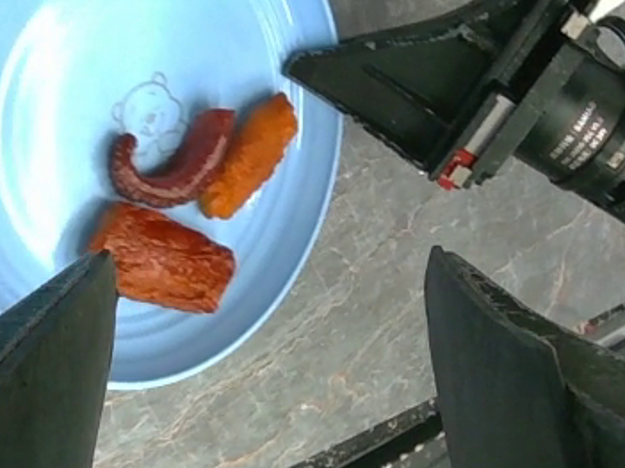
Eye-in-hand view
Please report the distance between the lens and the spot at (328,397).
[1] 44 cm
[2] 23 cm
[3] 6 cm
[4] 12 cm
[1] 44 cm
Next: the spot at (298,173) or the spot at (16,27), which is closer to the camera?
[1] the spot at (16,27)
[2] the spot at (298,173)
[1] the spot at (16,27)
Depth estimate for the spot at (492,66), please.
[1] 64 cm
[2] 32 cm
[2] 32 cm
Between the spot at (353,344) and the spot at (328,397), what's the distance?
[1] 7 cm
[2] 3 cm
[2] 3 cm
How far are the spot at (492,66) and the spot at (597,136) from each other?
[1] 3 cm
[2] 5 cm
[2] 5 cm
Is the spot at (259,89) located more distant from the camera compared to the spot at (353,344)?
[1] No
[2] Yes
[1] No
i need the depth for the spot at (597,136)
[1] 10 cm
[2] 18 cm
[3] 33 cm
[3] 33 cm
